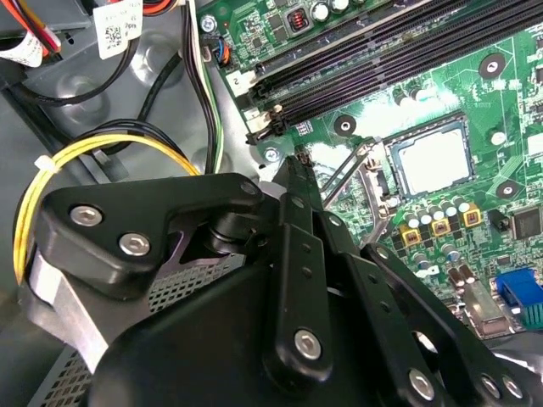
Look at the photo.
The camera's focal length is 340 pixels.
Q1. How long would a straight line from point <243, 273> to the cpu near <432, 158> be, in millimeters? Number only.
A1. 143

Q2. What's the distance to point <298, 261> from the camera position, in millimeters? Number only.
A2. 86

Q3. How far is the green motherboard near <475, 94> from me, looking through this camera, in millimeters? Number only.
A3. 170

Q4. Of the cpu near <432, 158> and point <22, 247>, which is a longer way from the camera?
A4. cpu near <432, 158>

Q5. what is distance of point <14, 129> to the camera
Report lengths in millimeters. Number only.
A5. 183

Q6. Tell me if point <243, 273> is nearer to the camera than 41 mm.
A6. No.

